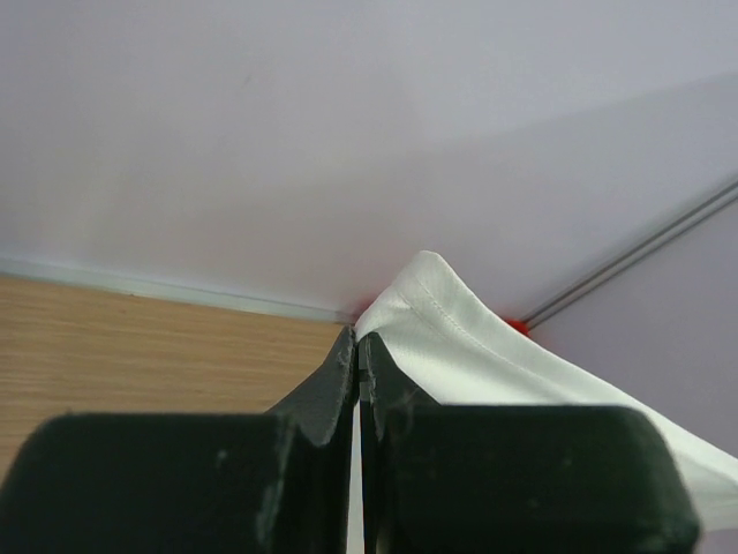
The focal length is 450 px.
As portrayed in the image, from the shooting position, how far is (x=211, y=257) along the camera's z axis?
0.705 metres

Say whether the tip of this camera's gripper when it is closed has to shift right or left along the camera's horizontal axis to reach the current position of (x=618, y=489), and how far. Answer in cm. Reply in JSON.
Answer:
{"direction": "right", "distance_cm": 2.0}

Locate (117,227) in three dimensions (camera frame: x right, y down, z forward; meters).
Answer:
(-0.348, -0.071, 0.618)

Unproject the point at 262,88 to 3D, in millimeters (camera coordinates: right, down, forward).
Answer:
(-118, -209, 493)

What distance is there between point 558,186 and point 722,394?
455 mm

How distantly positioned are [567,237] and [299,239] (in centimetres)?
50.0

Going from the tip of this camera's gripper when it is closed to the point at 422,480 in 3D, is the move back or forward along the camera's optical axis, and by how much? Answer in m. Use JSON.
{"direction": "back", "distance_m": 0.118}

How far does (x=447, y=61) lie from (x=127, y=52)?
1.092 feet

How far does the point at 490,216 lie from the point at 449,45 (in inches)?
12.60

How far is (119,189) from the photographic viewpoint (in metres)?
0.567

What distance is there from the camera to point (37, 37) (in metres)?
0.412

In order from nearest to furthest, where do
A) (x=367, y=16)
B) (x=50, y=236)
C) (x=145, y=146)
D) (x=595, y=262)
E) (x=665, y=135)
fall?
(x=367, y=16) → (x=145, y=146) → (x=50, y=236) → (x=665, y=135) → (x=595, y=262)

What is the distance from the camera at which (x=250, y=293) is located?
0.801 meters

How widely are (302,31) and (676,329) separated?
817 millimetres

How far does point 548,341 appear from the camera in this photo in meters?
1.052

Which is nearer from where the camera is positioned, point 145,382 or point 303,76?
point 303,76

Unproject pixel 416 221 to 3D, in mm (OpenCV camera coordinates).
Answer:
(75, -93, 725)

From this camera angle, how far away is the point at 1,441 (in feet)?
1.656

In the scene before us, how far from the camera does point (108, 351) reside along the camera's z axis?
2.035 ft

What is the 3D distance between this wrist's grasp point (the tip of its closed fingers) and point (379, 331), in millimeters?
15

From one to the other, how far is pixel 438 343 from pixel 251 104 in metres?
0.431

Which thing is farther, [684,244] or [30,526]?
[684,244]

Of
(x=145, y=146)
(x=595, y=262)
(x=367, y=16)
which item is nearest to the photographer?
(x=367, y=16)

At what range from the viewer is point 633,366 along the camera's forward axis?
883 mm

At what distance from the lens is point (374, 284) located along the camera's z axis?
2.798ft

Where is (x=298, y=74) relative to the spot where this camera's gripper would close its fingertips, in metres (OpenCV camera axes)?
(-0.075, -0.240, 0.338)

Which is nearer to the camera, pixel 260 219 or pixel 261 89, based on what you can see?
pixel 261 89
